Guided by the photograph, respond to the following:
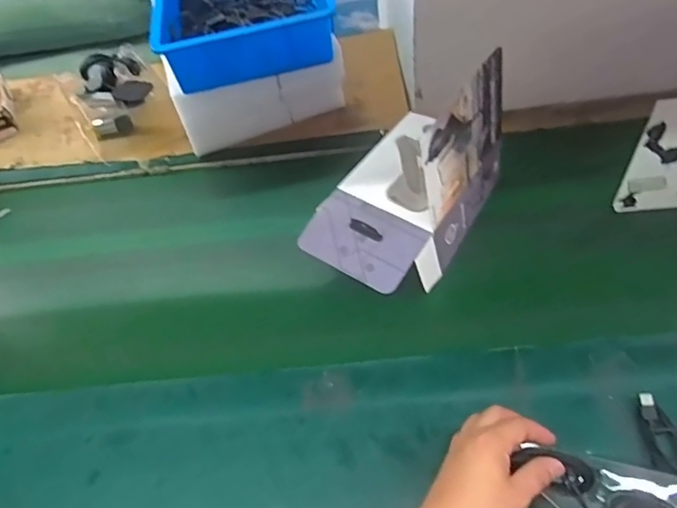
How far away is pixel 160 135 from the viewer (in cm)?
103.0

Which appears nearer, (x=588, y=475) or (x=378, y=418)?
(x=588, y=475)

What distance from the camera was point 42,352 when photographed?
801 mm

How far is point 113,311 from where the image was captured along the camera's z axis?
833 millimetres

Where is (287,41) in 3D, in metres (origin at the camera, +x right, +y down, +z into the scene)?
(-0.075, -0.313, 0.783)

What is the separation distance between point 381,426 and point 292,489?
121 millimetres

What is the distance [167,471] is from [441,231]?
441mm

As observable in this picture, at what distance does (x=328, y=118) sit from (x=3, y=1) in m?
1.332

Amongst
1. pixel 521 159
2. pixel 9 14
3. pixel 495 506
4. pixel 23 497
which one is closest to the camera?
pixel 495 506

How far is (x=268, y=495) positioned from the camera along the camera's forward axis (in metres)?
0.580

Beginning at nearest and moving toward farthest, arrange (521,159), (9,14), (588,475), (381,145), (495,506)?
(495,506), (588,475), (381,145), (521,159), (9,14)

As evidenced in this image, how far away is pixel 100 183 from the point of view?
3.087ft

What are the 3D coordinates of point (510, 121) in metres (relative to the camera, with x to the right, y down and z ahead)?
(0.330, -0.254, 1.019)

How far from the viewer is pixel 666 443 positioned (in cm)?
56.4

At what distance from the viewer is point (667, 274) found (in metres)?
0.821

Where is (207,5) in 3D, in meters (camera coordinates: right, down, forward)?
(-0.232, -0.439, 0.939)

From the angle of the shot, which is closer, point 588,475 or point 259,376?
point 588,475

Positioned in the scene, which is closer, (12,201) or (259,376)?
(259,376)

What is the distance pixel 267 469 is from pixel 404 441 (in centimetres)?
15.8

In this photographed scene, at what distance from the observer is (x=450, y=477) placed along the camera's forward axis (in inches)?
18.41

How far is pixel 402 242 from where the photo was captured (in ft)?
2.246

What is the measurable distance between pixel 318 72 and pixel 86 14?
1226 mm

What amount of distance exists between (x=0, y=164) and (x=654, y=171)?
1.096 metres
